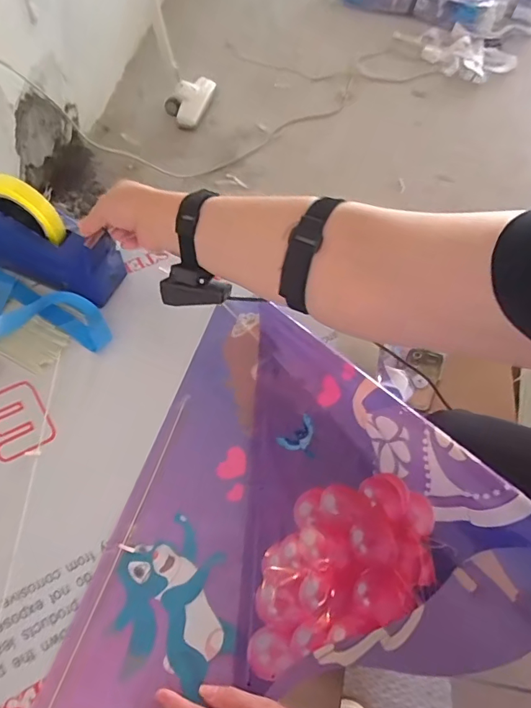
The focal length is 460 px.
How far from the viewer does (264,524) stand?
490 millimetres

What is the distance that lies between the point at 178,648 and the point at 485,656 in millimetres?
304

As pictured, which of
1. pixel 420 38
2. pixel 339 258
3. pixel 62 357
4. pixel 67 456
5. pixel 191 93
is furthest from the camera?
pixel 420 38

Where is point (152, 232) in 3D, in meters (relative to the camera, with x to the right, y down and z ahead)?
(-0.121, -0.123, 0.487)

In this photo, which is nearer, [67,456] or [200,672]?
[200,672]

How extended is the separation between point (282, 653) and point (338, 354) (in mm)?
331

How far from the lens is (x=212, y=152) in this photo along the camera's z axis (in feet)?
4.923

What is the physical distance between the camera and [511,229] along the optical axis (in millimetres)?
281

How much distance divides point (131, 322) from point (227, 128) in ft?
3.717

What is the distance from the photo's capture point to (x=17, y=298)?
604 millimetres

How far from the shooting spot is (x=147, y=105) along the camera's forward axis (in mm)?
1486

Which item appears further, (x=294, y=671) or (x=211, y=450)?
(x=211, y=450)

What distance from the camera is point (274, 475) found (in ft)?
1.699

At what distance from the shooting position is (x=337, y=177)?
5.010 feet

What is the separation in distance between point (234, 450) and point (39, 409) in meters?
0.240

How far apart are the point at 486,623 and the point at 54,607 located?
1.429ft

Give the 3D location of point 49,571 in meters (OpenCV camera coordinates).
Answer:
(-0.222, 0.224, 0.438)

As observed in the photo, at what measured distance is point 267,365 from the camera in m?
0.590

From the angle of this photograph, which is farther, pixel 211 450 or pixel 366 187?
pixel 366 187

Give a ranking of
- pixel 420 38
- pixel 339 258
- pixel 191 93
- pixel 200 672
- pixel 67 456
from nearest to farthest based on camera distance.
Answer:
pixel 339 258 → pixel 200 672 → pixel 67 456 → pixel 191 93 → pixel 420 38

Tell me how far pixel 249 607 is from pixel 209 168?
135.2 cm

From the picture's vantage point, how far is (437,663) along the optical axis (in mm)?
445

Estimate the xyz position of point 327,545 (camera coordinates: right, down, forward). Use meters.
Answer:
(0.064, 0.208, 0.485)
